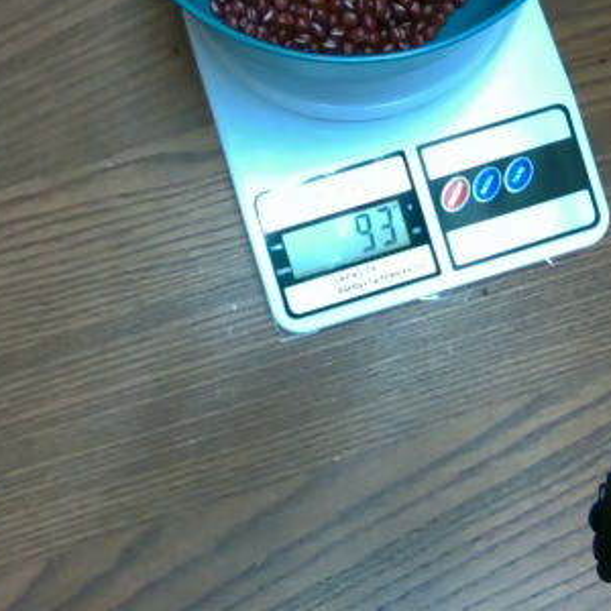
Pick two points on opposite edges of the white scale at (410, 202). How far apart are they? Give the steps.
True span ≈ 15.2 cm
Edges: (233, 180), (568, 78)
Span in the image = sqrt((568 - 233)^2 + (180 - 78)^2) = 350 px
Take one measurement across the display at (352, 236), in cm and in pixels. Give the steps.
True span ≈ 5.1 cm
Edges: (290, 257), (404, 220)
Span in the image = sqrt((404 - 290)^2 + (257 - 220)^2) = 120 px
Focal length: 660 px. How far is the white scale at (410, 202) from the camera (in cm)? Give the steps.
Depth = focal length * true span / span in the image = 660 * 15.2 / 350 = 28.7 cm
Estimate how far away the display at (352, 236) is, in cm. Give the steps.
Depth = focal length * true span / span in the image = 660 * 5.1 / 120 = 28.0 cm
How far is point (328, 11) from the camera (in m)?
0.254
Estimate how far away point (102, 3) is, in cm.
31.7
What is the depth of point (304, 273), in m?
0.282
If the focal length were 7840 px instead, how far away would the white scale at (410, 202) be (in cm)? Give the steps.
Depth = focal length * true span / span in the image = 7840 * 15.2 / 350 = 340.5 cm
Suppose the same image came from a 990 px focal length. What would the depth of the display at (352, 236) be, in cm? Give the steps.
Depth = focal length * true span / span in the image = 990 * 5.1 / 120 = 42.1 cm
